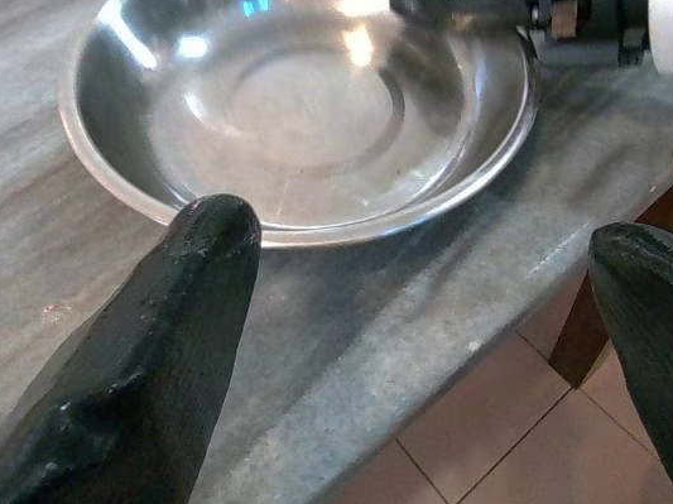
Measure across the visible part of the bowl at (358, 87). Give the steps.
Real size ≈ 16.1 cm
Edges: (62, 87), (529, 87)
Apparent size = 529 − 62 = 467 px
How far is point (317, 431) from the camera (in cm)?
13.8
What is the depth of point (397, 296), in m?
0.162
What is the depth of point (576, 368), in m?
0.777
